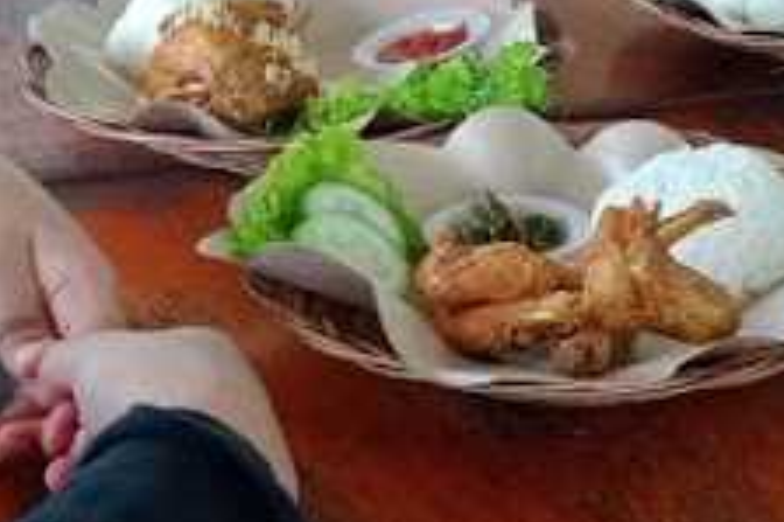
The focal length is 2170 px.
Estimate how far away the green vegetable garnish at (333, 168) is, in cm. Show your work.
Edge pixels: (224, 224), (419, 224)
Real size ≈ 8.5 cm
Size in pixels = 419 - 224 = 195 px
Depth = focal length × real size / size in pixels = 2170 × 8.5 / 195 = 94.6 cm
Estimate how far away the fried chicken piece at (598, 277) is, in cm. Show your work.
Edge pixels: (432, 330), (723, 285)
Real size ≈ 12.1 cm
Size in pixels = √((723 - 432)² + (330 - 285)²) = 294 px
Depth = focal length × real size / size in pixels = 2170 × 12.1 / 294 = 89.3 cm
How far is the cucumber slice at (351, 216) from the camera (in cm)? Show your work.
Edge pixels: (297, 220), (418, 240)
Real size ≈ 5.3 cm
Size in pixels = √((418 - 297)² + (240 - 220)²) = 123 px
Depth = focal length × real size / size in pixels = 2170 × 5.3 / 123 = 93.5 cm
